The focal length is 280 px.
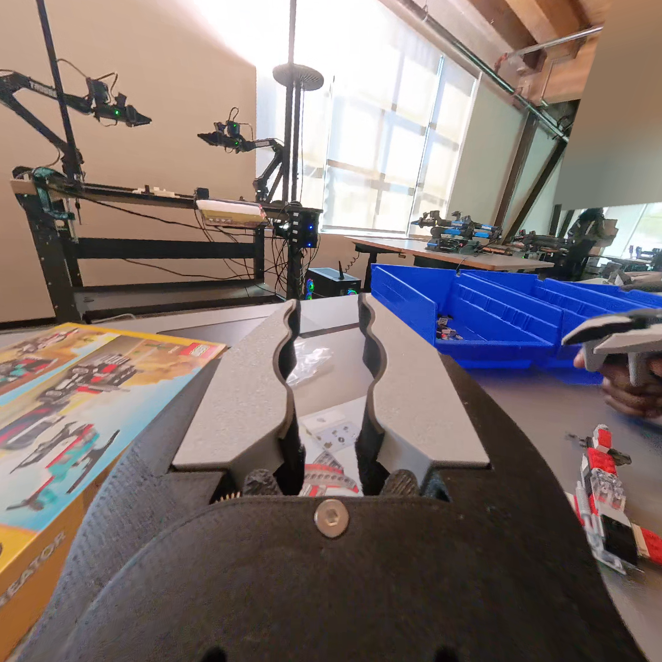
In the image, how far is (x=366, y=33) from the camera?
261.9cm

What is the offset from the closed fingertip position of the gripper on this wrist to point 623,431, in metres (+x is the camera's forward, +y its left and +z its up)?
(0.172, -0.342, -0.133)

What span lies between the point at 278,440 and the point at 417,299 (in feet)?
1.24

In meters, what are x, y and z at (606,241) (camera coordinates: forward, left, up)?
(4.407, -4.369, 1.425)

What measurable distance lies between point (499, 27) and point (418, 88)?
49.13 inches

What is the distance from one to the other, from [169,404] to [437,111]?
4.65 meters

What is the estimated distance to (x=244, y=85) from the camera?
6.997 ft

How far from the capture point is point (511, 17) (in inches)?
130.82

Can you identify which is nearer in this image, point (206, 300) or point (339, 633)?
point (339, 633)

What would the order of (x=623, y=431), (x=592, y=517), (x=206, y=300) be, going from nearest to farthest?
(x=592, y=517), (x=623, y=431), (x=206, y=300)

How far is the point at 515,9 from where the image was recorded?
300.7cm

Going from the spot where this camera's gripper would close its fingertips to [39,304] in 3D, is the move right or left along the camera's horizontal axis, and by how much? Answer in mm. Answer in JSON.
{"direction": "left", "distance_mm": 1987}

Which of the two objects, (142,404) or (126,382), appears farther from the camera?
(126,382)

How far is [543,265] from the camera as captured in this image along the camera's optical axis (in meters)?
2.32

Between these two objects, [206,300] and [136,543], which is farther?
[206,300]

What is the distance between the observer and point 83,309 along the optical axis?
144.0 cm

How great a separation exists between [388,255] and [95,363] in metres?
3.84

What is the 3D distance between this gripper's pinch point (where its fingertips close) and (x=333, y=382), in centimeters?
21.8

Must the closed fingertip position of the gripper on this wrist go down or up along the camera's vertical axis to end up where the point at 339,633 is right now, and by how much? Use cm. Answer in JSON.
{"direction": "down", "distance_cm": 5.8}

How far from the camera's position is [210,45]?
6.352ft

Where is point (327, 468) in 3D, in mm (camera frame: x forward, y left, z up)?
(185, 2, -92)

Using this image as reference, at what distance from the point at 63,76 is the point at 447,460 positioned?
2.67 metres

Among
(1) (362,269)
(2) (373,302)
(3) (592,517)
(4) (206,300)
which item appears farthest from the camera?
(1) (362,269)

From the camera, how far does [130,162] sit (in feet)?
6.29

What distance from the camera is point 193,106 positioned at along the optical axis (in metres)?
2.00

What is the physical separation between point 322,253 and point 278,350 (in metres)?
3.18

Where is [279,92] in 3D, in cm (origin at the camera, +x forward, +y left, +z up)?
(230.1, 42.7, 197.5)
